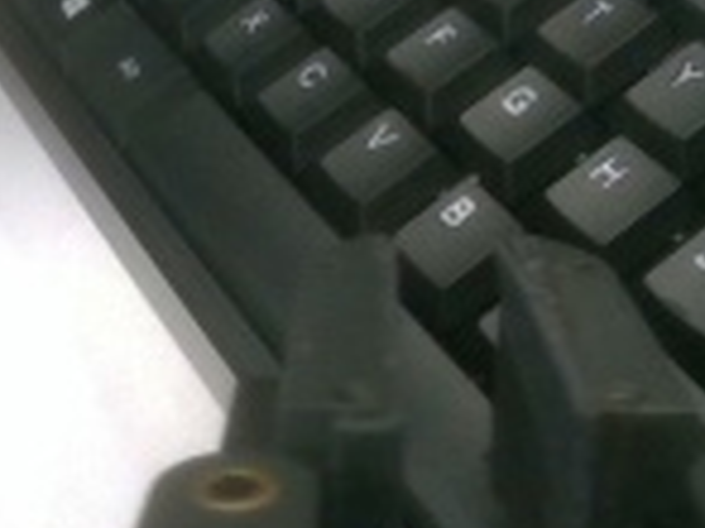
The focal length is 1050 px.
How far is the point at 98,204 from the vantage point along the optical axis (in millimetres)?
189

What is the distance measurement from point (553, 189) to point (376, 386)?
0.074m

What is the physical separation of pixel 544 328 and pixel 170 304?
0.320ft

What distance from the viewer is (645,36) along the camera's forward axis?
15.2cm

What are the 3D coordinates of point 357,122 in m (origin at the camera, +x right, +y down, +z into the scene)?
(0.001, -0.022, 0.161)

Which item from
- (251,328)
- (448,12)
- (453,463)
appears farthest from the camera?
(448,12)

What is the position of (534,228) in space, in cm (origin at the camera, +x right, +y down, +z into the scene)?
(2.5, -0.5, 14.4)

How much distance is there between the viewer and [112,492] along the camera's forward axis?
0.515 ft

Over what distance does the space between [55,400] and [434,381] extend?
0.072 m

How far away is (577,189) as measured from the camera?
0.140 m

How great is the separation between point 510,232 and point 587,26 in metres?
0.037

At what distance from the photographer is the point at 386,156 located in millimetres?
153

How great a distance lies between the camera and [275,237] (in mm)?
153

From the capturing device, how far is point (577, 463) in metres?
0.074

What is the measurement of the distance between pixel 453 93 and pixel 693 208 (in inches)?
1.59

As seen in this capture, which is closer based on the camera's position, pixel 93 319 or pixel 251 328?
pixel 251 328

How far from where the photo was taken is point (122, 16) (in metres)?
0.188

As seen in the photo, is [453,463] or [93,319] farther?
[93,319]

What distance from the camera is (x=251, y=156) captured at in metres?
0.162

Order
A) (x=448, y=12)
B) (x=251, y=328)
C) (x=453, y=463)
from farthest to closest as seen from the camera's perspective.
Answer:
(x=448, y=12), (x=251, y=328), (x=453, y=463)

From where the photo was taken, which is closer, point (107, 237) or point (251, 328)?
point (251, 328)

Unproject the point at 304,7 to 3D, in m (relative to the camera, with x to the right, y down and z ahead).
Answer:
(-0.008, -0.044, 0.180)
